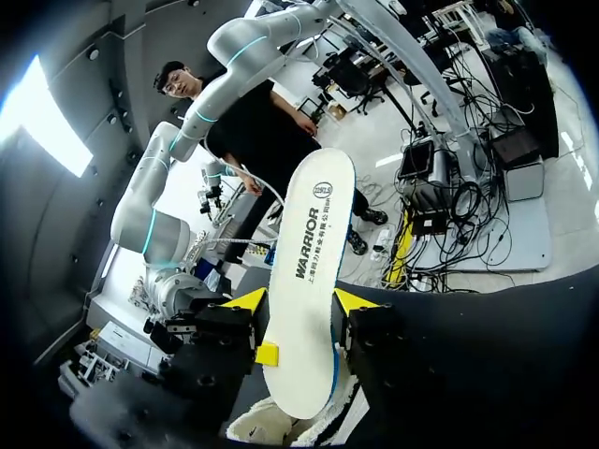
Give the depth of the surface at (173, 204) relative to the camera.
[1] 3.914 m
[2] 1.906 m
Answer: [1] 3.914 m
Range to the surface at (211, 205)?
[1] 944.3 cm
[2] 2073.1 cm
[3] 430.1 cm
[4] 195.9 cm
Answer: [4] 195.9 cm
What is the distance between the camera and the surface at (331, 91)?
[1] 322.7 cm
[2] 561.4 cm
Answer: [1] 322.7 cm
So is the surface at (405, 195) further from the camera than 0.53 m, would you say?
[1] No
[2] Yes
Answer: [2] Yes
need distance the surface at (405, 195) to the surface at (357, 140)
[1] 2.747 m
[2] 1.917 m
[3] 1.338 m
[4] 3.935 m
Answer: [2] 1.917 m
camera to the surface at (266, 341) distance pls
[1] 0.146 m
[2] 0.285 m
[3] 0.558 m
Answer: [1] 0.146 m
